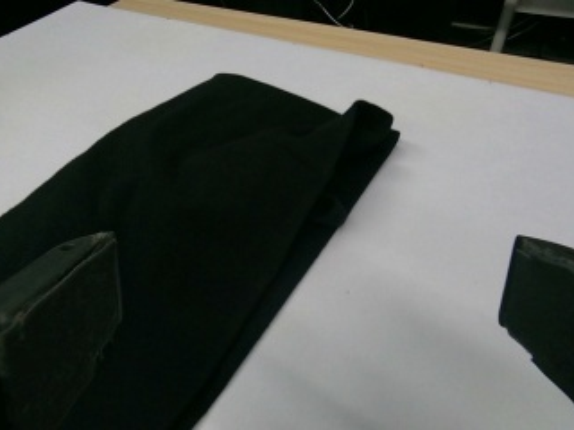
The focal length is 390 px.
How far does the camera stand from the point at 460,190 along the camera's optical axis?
0.829 feet

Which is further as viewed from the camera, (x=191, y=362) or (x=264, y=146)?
(x=264, y=146)

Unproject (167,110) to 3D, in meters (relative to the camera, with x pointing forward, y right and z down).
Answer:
(0.311, -0.097, -0.085)

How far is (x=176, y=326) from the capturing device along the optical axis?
0.202 m

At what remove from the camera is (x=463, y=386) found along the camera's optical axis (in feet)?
0.567

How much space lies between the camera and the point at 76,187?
0.263 m

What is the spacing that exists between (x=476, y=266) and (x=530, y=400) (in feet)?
0.226

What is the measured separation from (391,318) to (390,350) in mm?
17

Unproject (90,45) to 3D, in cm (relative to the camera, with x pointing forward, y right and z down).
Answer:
(47.6, -24.7, -21.3)

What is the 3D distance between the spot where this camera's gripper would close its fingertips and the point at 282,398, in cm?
10.0

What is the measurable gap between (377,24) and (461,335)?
1.681 meters

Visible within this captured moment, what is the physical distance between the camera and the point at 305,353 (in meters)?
0.190

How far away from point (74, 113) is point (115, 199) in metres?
0.169

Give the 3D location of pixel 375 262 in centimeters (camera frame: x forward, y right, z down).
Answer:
(22.2, 5.0, 2.7)

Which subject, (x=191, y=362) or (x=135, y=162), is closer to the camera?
(x=191, y=362)

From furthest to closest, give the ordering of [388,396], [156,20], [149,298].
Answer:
[156,20], [149,298], [388,396]

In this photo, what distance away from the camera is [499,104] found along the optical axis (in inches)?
12.27

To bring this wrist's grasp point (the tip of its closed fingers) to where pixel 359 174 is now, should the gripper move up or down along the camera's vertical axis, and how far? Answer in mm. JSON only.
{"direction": "up", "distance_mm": 34}

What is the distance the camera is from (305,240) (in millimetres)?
235

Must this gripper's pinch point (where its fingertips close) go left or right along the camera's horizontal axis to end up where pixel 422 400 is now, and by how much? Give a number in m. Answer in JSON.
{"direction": "right", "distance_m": 0.055}

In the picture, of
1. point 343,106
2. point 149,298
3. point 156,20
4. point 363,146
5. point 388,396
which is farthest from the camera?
point 156,20

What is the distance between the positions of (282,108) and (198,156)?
0.085 meters

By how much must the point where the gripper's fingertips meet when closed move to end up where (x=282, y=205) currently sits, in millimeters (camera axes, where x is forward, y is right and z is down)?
(111, -7, -12)

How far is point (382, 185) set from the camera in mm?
263

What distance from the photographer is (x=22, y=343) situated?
0.054 m

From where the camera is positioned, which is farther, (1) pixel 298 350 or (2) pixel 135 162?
(2) pixel 135 162

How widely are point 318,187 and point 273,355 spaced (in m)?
0.093
